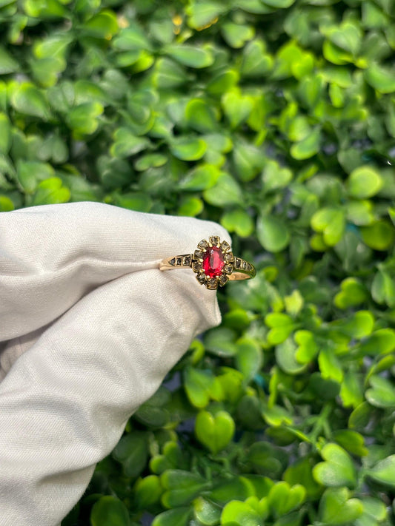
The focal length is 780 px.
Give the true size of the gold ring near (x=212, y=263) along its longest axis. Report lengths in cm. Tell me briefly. About 1.9 cm, I think.
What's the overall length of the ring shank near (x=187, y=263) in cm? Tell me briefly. Somewhere around 2.1 cm.
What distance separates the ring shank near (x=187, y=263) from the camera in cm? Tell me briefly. Roughly 16.3 cm.
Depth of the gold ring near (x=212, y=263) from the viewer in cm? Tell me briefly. It's about 16.3 cm away.
